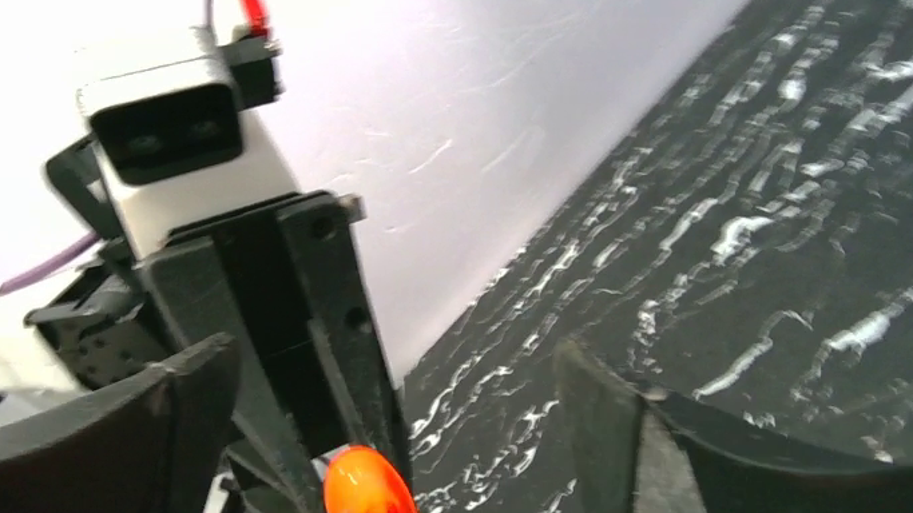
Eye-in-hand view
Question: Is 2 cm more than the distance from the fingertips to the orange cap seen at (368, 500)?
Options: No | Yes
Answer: No

